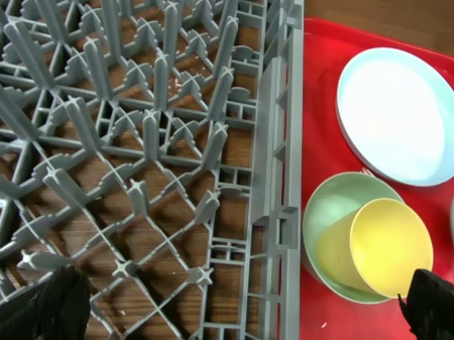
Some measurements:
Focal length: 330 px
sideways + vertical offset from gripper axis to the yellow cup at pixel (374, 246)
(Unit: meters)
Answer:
In the tool frame, pointing the fingers straight at the yellow cup at pixel (374, 246) calls for a shift of 0.120 meters to the right and 0.128 meters down.
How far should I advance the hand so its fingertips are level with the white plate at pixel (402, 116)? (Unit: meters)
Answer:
Looks like 0.330 meters.
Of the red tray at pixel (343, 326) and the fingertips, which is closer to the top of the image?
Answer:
The fingertips are nearer the top of the image than the red tray at pixel (343, 326).
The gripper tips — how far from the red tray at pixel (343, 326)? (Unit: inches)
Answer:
10.4 inches, roughly.
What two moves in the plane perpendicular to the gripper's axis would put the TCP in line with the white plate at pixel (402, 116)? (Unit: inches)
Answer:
Move 7.6 inches to the right and 1.8 inches down.
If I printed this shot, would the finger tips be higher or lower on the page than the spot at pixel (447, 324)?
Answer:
In the shot, the finger tips appear higher than the spot at pixel (447, 324).
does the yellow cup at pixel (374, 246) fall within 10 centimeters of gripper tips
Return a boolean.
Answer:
False
